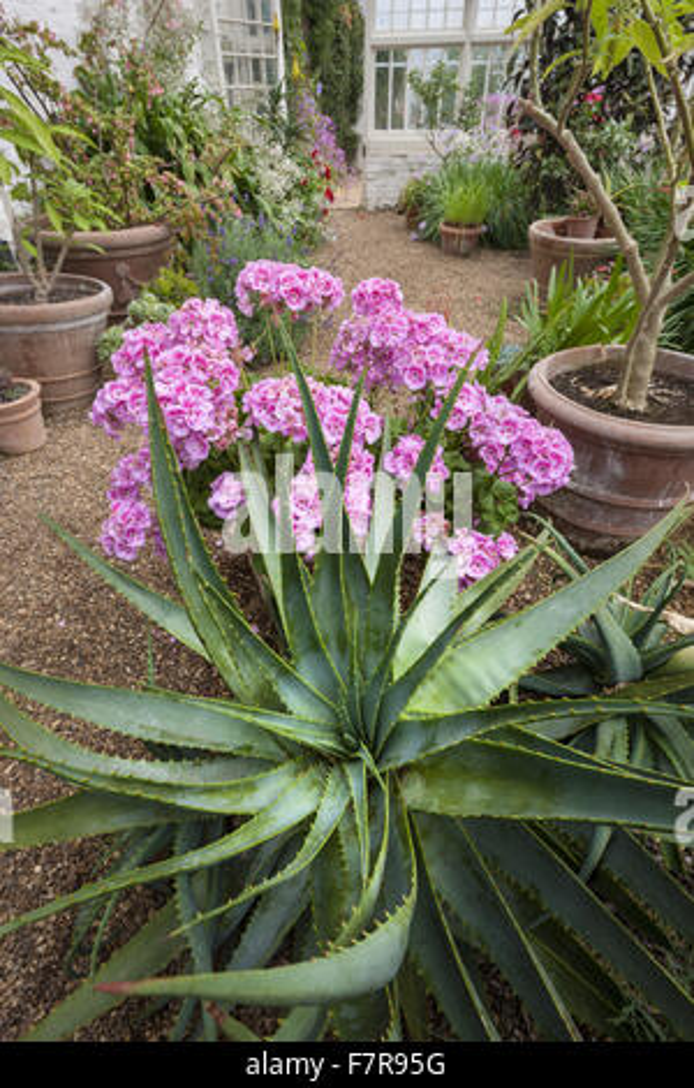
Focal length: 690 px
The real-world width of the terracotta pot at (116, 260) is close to 51 cm.
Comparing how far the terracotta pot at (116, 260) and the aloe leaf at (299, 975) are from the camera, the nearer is the aloe leaf.
